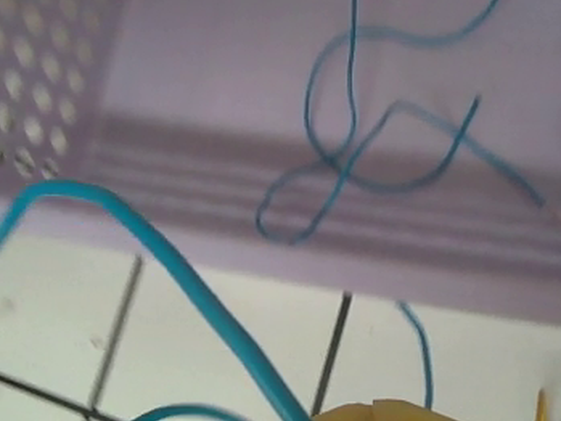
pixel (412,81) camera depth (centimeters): 26.9
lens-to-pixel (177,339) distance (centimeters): 28.7
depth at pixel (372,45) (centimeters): 27.9
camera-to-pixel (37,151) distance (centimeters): 29.1
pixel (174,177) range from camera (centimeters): 30.0
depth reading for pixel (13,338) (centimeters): 31.7
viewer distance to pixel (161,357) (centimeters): 28.7
